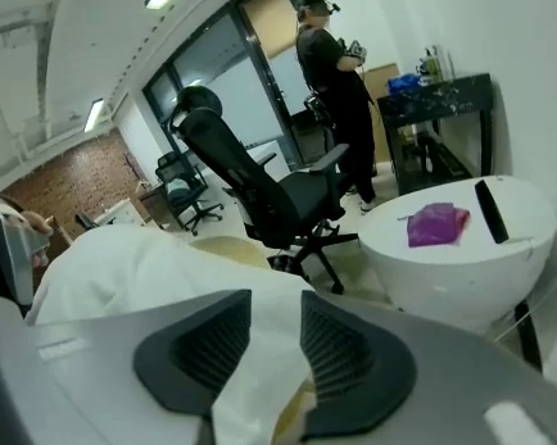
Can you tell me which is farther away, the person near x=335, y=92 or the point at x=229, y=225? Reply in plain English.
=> For the person near x=335, y=92 versus the point at x=229, y=225, the deeper object is the point at x=229, y=225.
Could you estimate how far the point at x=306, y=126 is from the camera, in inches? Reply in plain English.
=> The point at x=306, y=126 has a depth from the camera of 96.0 in.
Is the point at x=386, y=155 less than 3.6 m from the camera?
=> yes
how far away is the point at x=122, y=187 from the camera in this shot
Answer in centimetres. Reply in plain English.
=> In this image, the depth of the point at x=122, y=187 is roughly 379.0 cm.
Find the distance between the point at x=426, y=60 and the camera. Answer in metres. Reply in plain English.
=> In camera coordinates, the point at x=426, y=60 has a depth of 0.806 m.
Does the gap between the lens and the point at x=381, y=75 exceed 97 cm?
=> yes
